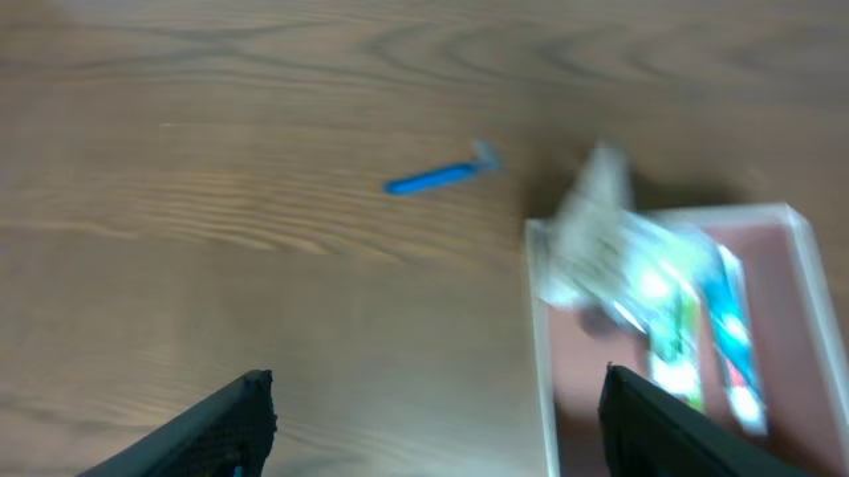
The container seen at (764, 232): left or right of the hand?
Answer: Right, as far as I can tell.
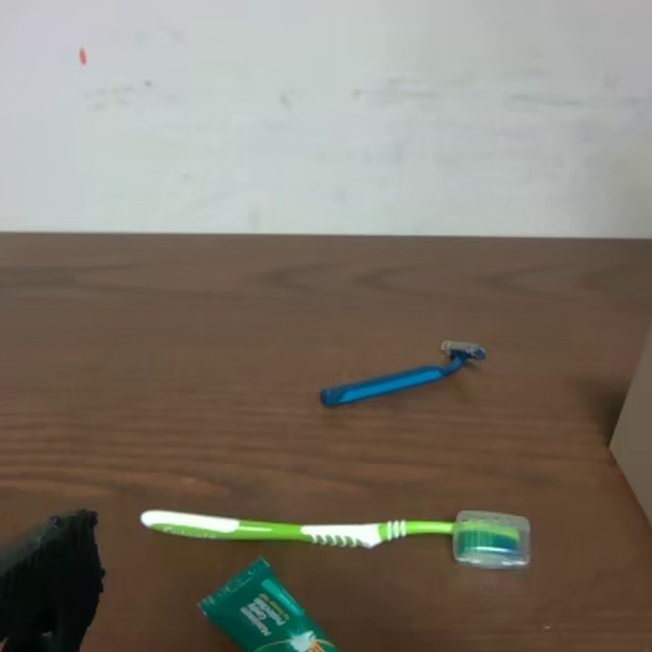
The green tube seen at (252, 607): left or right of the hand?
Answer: Left, as far as I can tell.
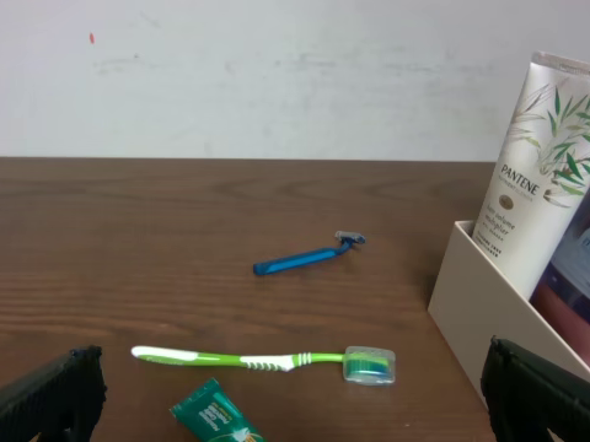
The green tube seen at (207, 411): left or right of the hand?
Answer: Left, as far as I can tell.
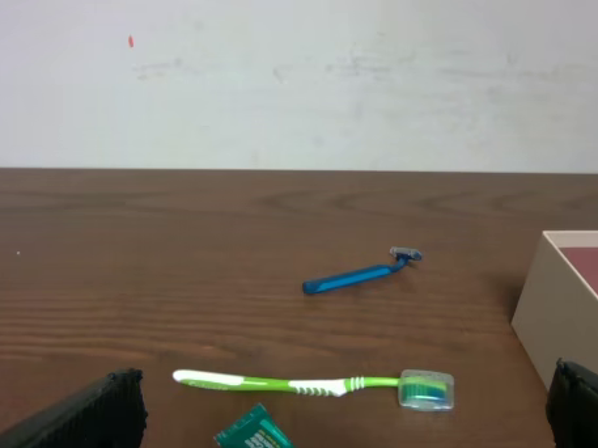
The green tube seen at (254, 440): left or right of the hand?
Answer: Left, as far as I can tell.
